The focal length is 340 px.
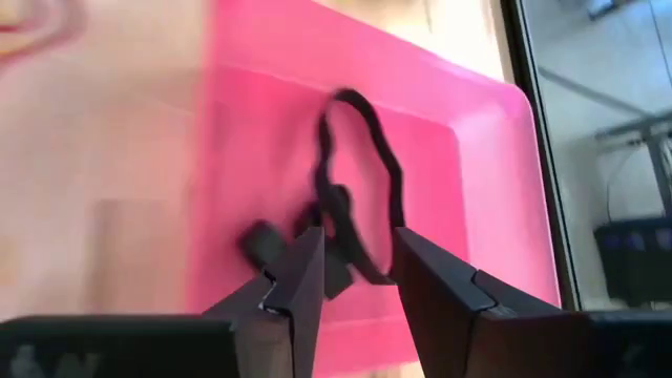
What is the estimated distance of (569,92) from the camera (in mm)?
2416

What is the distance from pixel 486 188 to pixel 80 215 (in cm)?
29.1

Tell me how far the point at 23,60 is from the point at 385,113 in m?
0.229

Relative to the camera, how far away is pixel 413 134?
0.297 m

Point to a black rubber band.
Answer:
(361, 180)

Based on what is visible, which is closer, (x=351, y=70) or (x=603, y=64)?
(x=351, y=70)

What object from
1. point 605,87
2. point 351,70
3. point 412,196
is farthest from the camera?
point 605,87

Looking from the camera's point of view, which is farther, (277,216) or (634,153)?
(634,153)

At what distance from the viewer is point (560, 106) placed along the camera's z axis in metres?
2.305

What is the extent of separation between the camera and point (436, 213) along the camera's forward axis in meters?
0.293

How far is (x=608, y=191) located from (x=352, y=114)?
2.857 metres

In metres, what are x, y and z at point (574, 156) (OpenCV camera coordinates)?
(1.598, -0.200, 2.254)

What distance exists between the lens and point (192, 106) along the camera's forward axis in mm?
205

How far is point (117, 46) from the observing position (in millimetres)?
190

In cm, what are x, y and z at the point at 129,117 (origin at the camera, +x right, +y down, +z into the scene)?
(-11.2, -3.8, 18.7)

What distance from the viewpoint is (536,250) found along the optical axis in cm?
26.1

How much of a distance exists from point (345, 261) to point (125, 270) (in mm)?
117

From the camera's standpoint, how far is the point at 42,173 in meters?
0.162
